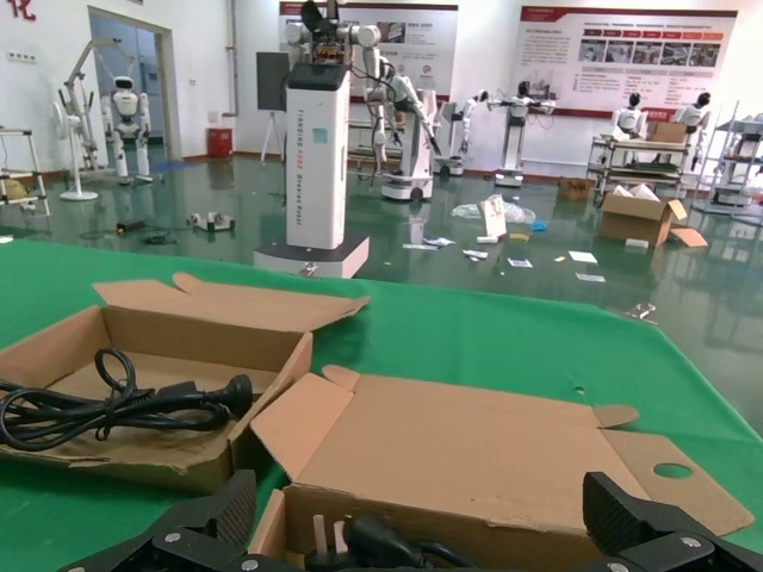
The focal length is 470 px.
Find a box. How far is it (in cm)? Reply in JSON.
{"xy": [470, 470], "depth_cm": 32.8}
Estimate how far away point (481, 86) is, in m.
6.637
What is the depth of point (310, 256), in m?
2.581
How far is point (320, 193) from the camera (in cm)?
259.9
